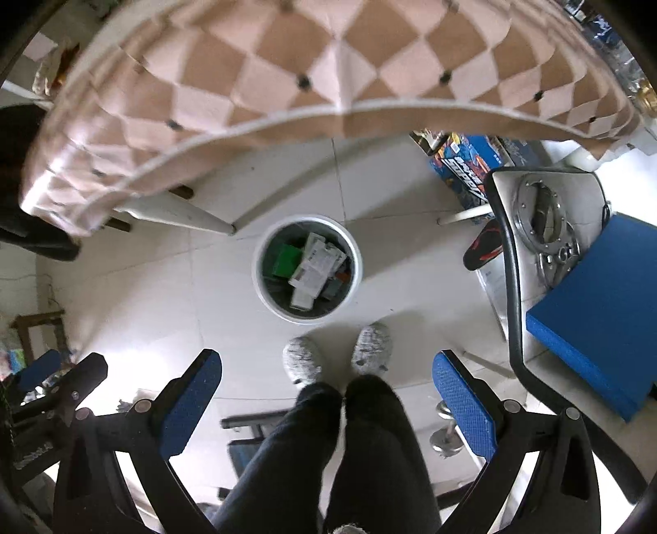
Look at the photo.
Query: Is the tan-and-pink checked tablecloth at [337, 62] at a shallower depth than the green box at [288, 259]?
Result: Yes
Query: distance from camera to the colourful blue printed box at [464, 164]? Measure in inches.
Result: The colourful blue printed box at [464, 164] sits about 23.9in away.
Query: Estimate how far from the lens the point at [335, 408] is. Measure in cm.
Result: It's about 62.0cm away.
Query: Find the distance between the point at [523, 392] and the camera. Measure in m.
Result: The camera is 0.754m from the point at [523, 392].
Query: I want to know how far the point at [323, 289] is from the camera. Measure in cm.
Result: It's about 65.9cm away.
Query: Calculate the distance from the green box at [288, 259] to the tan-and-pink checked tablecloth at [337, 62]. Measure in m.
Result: roughly 0.535m
